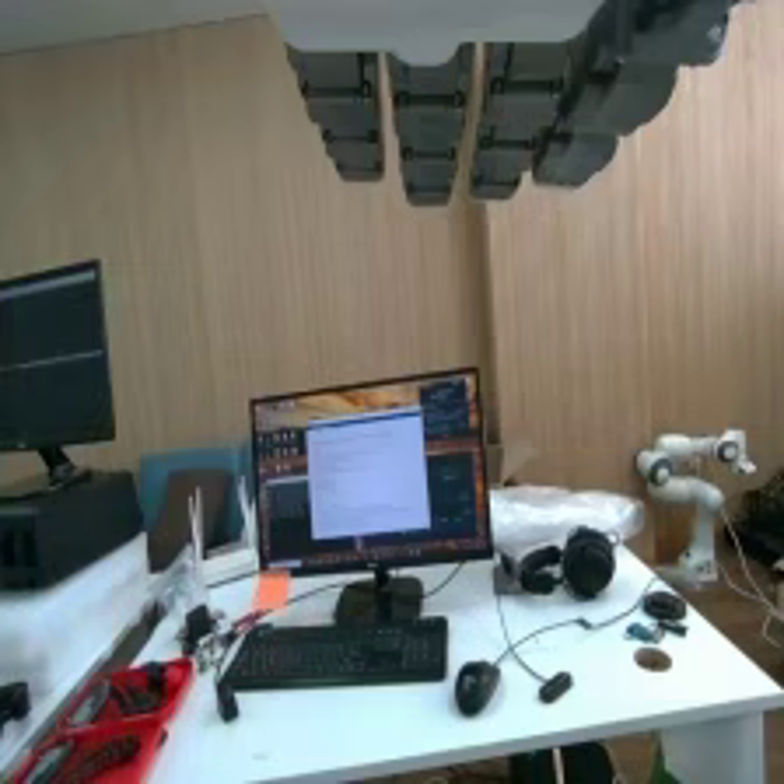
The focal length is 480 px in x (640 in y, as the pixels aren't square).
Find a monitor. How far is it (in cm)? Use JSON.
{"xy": [369, 474], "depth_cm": 109.3}
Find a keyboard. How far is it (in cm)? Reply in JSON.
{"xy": [337, 652], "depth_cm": 94.8}
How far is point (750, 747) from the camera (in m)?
0.73
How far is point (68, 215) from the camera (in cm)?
230.2
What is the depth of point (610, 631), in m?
0.92
